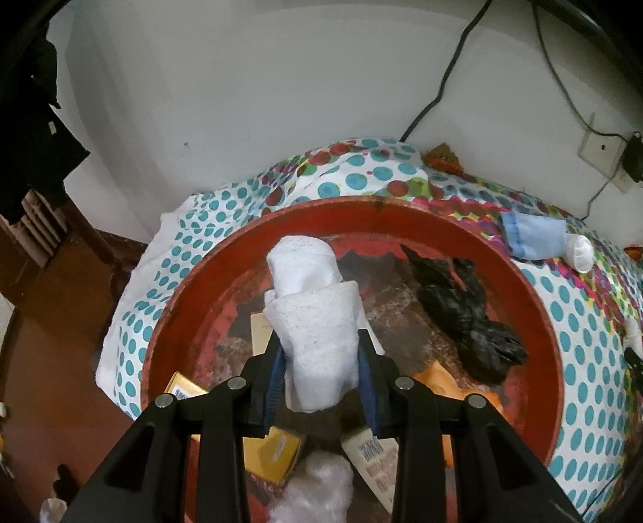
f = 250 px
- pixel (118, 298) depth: 78.8 centimetres
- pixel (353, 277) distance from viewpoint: 21.9 centimetres
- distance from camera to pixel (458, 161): 31.1 centimetres
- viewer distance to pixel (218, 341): 18.9 centimetres
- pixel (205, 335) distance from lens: 19.2 centimetres
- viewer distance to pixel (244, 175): 47.9 centimetres
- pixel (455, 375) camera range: 16.2 centimetres
